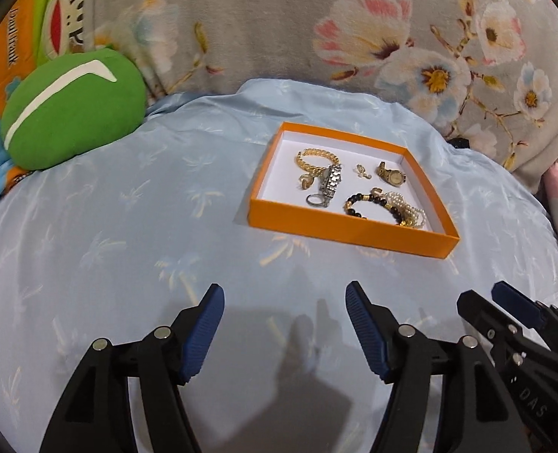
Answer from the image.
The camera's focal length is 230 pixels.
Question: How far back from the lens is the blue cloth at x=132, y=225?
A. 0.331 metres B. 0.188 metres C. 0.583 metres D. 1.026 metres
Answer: B. 0.188 metres

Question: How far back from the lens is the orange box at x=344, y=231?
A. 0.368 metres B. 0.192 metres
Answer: B. 0.192 metres

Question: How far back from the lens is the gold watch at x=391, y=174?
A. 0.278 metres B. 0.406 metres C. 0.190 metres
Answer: A. 0.278 metres

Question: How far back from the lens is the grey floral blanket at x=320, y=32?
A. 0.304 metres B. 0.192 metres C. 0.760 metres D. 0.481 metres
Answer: A. 0.304 metres

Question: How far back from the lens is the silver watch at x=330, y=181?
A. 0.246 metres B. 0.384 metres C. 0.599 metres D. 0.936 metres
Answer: A. 0.246 metres

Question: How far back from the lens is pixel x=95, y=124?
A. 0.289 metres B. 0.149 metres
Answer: A. 0.289 metres

